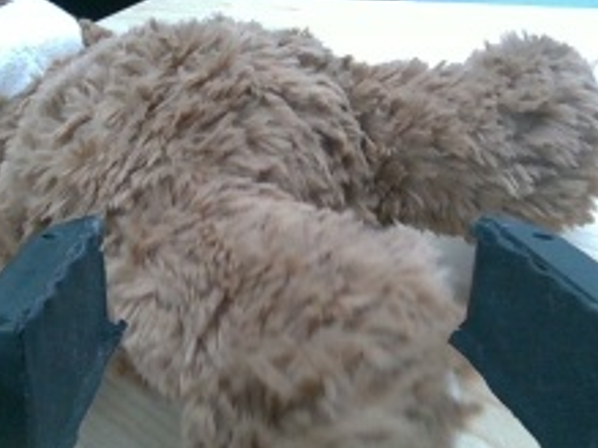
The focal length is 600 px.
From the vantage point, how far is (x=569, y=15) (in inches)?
18.12

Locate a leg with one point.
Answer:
(301,345)

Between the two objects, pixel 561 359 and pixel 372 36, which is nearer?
pixel 561 359

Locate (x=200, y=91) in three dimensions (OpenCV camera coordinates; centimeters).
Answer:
(-3.2, -4.3, 18.8)

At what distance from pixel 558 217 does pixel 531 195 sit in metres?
0.015

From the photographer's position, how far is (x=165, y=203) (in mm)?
171

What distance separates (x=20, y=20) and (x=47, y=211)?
126 mm

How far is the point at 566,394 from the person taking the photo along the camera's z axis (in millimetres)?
81

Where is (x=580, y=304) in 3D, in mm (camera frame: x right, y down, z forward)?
(35, 10, 79)

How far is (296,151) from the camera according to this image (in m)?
0.190

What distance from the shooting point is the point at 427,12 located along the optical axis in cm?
51.1

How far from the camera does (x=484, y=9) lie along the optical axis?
19.61 inches

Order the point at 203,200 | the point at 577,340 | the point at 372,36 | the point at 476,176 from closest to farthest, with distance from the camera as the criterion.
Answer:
the point at 577,340 → the point at 203,200 → the point at 476,176 → the point at 372,36

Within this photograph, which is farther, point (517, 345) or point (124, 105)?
point (124, 105)

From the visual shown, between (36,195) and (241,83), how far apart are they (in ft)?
0.246

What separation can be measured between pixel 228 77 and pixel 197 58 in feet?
0.045

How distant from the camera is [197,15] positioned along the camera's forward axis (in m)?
0.617

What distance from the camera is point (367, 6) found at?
551 mm
